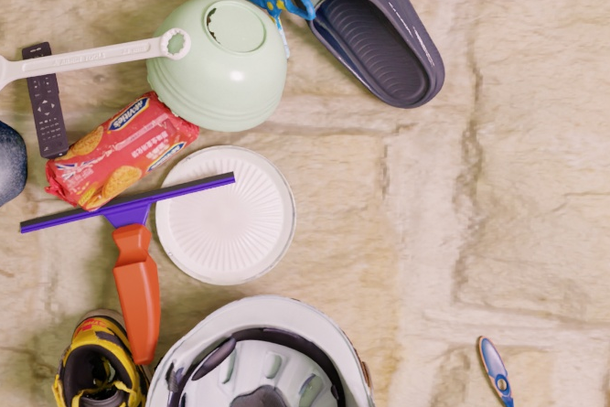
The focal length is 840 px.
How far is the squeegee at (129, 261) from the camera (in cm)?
89.7
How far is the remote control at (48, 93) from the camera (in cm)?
89.1
